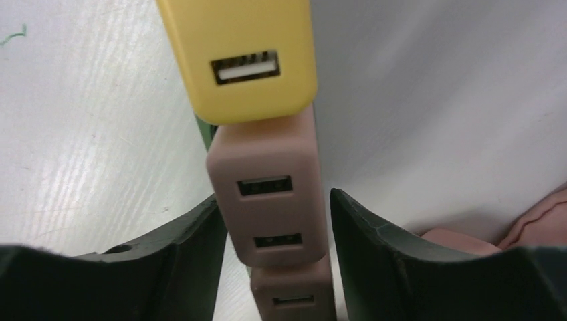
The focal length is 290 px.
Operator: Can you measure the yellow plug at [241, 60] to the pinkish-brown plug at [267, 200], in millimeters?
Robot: 32 millimetres
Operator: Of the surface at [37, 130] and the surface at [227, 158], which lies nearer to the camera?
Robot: The surface at [227, 158]
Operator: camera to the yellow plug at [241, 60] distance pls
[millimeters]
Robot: 55 millimetres
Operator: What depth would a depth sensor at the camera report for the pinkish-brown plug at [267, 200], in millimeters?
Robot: 69 millimetres
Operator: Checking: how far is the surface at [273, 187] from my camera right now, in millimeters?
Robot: 69 millimetres
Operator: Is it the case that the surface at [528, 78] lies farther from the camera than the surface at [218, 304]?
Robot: Nope
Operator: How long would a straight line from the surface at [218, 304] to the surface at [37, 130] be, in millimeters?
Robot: 166 millimetres
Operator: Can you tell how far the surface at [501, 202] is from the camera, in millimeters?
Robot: 165 millimetres
